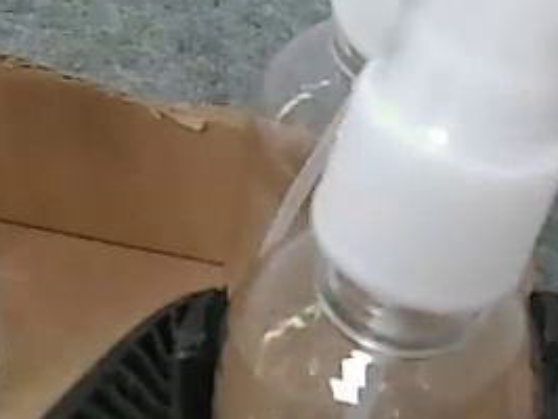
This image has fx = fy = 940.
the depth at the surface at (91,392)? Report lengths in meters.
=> 0.108 m.
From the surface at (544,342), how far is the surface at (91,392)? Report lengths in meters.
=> 0.054 m.
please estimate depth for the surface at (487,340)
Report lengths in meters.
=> 0.115 m.
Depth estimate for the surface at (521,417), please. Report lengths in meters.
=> 0.119 m.
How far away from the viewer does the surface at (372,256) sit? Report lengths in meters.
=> 0.108 m.
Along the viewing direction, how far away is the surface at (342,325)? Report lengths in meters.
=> 0.114 m.
